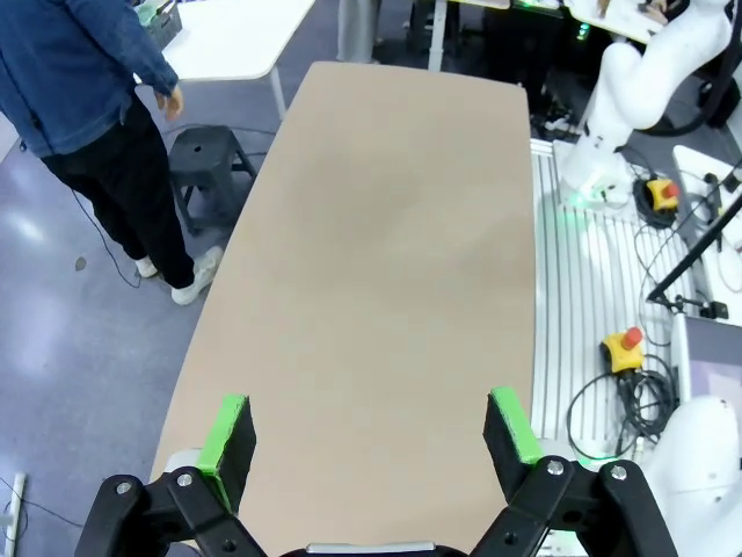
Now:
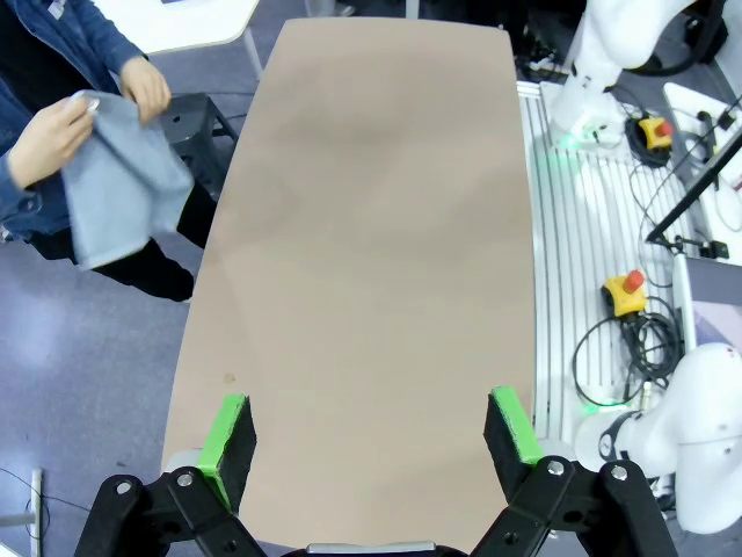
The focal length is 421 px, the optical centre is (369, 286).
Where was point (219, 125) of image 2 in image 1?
[239, 161]
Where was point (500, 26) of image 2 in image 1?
[519, 83]
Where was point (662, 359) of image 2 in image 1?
[656, 416]
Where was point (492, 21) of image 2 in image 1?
[511, 78]
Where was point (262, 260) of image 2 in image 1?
[270, 291]
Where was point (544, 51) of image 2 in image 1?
[560, 112]
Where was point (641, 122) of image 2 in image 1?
[649, 183]
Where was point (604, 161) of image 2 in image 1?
[611, 221]
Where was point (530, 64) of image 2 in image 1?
[545, 124]
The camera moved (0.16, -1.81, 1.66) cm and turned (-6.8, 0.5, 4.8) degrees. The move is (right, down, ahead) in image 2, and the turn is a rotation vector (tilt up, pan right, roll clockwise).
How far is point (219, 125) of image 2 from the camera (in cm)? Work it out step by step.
Same point in image 1: (239, 161)
Lens distortion: too large to triangulate
Depth ~ 181.5 cm
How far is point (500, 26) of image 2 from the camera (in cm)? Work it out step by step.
Same point in image 1: (519, 83)
Lens distortion: too large to triangulate
Depth ~ 180.8 cm
